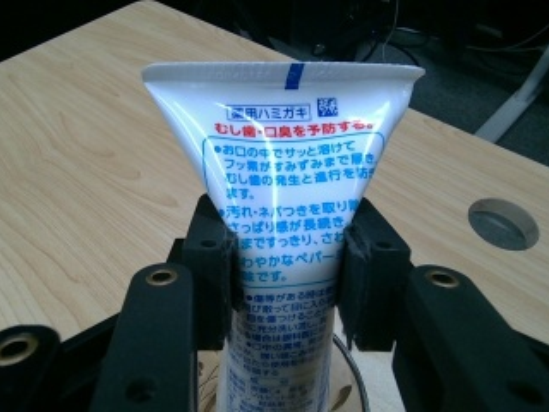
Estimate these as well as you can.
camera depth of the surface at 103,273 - 26.3 centimeters
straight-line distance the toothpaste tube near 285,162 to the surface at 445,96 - 158.4 centimeters
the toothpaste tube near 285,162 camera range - 8.5 centimeters
